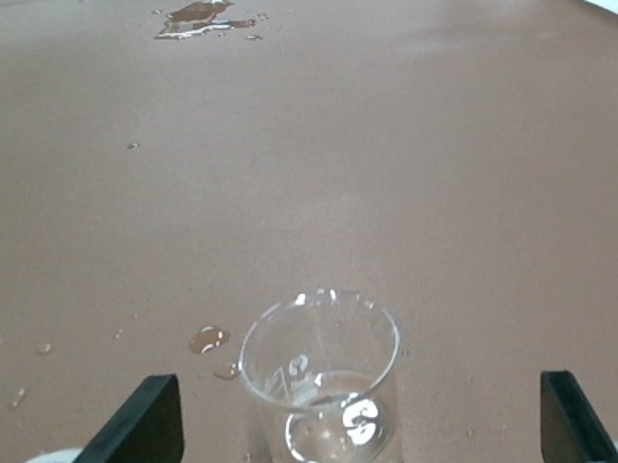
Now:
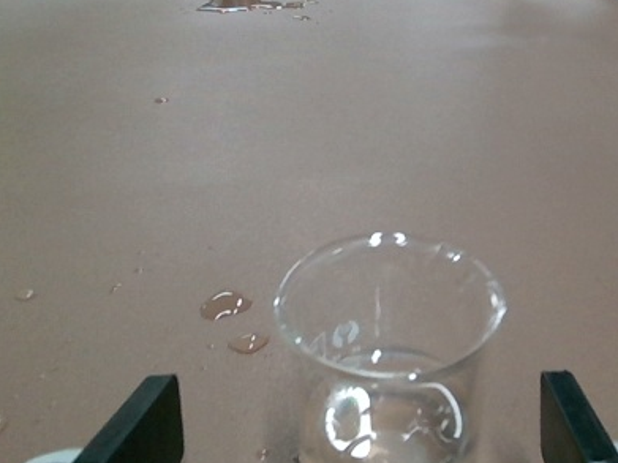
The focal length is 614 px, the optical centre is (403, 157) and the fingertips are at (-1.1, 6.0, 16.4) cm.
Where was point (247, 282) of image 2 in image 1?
[225, 316]
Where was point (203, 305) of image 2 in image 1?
[190, 341]
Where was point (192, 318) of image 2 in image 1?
[183, 353]
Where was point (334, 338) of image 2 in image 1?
[290, 369]
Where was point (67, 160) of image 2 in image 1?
[57, 217]
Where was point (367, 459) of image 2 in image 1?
[320, 455]
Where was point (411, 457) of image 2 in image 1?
[353, 449]
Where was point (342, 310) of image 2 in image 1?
[293, 349]
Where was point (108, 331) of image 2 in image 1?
[117, 372]
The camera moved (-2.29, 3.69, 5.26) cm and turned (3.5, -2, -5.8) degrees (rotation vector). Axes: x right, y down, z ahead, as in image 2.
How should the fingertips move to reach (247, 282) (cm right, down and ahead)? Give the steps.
Match in image 1: (225, 316)
Lens distortion: small
Corrected for the turn = (225, 316) rotated by (-3.5, 2, 5.8) degrees = (228, 337)
Disparity in y = 337 − 282 = 55 px
Pixels from centre = 337 − 157 = 180 px
Depth = (focal length × move down − pixels from centre × move ahead) / disparity = (614 × 3.69 − 180 × 5.26) / 55 = (2265.66 − 946.8) / 55 = 1318.86 / 55 = 24.0 cm
Right of the camera = (x − centre x) × depth / focal length = (247 − 403) × 24.0 / 614 = -6.1 cm
Down from the camera = (y − centre y) × depth / focal length = (282 − 157) × 24.0 / 614 = 4.9 cm
Offset = (right, down, depth) − fingertips = (-6.1, 4.9, 24.0) − (-1.1, 6.0, 16.4) = (-5.0, -1.1, 7.6) cm
If I closed now, would that point be between the fingertips? no
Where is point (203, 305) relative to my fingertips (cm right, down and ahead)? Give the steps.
Match in image 1: (190, 341)
Lens distortion: small
Corrected for the turn = (190, 341) rotated by (-3.5, 2, 5.8) degrees = (190, 358)
Disparity in y = 358 − 305 = 53 px
Pixels from centre = 358 − 157 = 201 px
Depth = (focal length × move down − pixels from centre × move ahead) / disparity = (614 × 3.69 − 201 × 5.26) / 53 = (2265.66 − 1057.26) / 53 = 1208.4 / 53 = 22.8 cm
Right of the camera = (x − centre x) × depth / focal length = (203 − 403) × 22.8 / 614 = -7.4 cm
Down from the camera = (y − centre y) × depth / focal length = (305 − 157) × 22.8 / 614 = 5.5 cm
Offset = (right, down, depth) − fingertips = (-7.4, 5.5, 22.8) − (-1.1, 6.0, 16.4) = (-6.3, -0.5, 6.4) cm
If I closed now, would that point be between the fingertips? no
